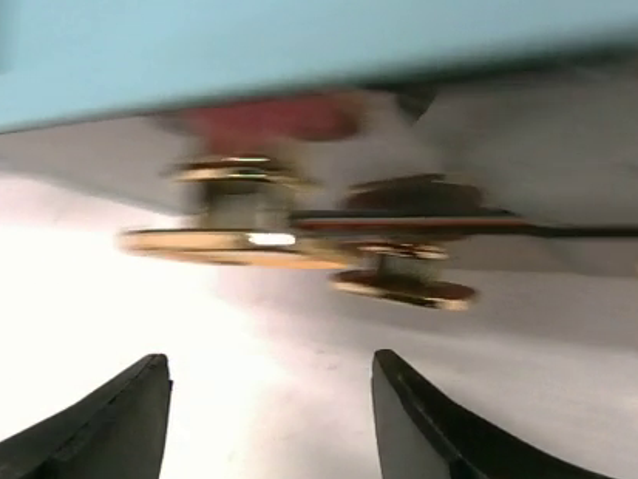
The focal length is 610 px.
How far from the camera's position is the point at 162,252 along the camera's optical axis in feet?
0.334

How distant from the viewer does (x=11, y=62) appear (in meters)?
0.084

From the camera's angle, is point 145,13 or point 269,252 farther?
point 269,252

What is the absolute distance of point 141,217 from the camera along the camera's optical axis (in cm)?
27.5

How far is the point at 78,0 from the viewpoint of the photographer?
0.079m

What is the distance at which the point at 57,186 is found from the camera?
1.017ft

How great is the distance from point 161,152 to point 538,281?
132mm

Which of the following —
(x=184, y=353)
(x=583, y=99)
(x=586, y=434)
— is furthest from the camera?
(x=184, y=353)

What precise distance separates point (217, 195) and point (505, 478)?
0.194 feet

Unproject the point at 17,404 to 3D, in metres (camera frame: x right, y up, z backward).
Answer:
(-0.155, -0.084, -0.300)

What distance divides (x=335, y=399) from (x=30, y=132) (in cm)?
15.2

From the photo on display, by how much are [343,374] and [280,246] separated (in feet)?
0.421

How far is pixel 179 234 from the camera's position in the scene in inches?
3.82

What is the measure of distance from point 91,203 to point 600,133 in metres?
0.267

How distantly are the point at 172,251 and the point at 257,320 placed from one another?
0.452 feet

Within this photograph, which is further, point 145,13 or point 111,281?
point 111,281

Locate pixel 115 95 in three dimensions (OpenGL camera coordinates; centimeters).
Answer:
(-2.4, 1.7, -7.2)

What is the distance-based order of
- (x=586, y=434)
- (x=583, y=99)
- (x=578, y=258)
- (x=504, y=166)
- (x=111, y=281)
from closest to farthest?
(x=583, y=99) < (x=504, y=166) < (x=578, y=258) < (x=586, y=434) < (x=111, y=281)

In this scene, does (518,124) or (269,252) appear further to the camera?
(269,252)

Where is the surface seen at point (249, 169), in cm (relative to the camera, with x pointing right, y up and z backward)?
(-1.1, 1.1, -9.4)

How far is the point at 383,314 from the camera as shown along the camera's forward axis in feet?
0.682

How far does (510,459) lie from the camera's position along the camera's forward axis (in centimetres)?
8.0

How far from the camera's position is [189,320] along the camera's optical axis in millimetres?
251
